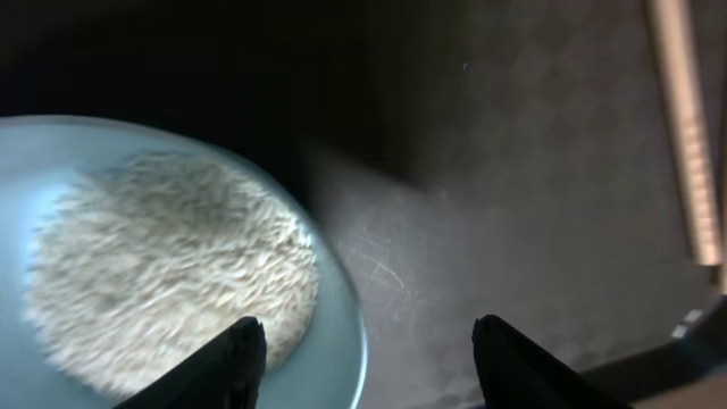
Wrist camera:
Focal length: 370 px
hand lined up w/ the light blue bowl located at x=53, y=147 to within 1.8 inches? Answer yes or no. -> No.
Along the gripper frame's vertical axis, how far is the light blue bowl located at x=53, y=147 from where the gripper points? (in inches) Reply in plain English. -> The gripper should go 1.7 inches up.
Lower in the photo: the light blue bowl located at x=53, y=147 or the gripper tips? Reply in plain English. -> In the photo, the gripper tips appear lower than the light blue bowl located at x=53, y=147.
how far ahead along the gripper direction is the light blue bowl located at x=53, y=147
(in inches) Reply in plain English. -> 1.0 inches forward.
